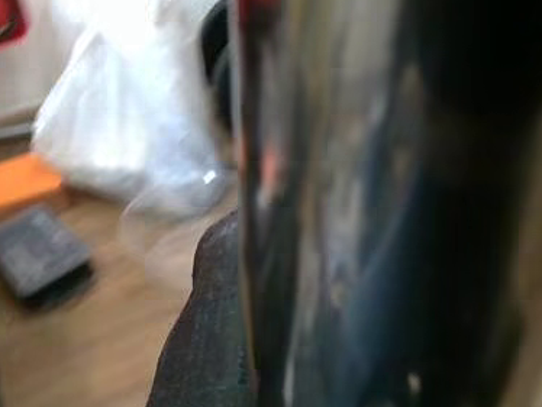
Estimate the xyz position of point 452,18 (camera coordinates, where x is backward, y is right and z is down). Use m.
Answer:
(-0.054, 0.017, -0.017)

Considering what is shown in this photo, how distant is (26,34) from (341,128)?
87.4 cm

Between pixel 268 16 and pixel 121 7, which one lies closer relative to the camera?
pixel 268 16

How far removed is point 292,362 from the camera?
0.242 ft

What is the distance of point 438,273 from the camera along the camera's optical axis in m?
0.066

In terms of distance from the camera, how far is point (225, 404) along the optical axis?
6.9 cm

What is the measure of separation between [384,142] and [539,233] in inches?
0.78

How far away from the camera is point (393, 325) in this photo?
0.224 feet

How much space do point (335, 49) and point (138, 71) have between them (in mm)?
708

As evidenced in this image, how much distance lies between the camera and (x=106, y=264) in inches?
29.96

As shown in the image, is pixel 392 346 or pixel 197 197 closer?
pixel 392 346

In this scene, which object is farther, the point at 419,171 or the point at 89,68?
the point at 89,68

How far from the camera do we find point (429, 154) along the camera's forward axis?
0.061m

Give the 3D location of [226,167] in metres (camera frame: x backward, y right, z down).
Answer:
(-0.805, -0.061, -0.051)

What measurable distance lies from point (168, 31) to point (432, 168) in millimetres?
815

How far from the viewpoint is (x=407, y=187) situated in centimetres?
6.3

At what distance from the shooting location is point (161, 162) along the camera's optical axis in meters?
0.740

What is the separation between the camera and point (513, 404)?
0.234 feet

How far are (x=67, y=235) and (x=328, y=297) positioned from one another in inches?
29.41

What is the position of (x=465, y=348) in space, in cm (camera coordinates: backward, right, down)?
(-6.8, 2.2, 1.6)

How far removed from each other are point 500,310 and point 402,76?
1.15 inches
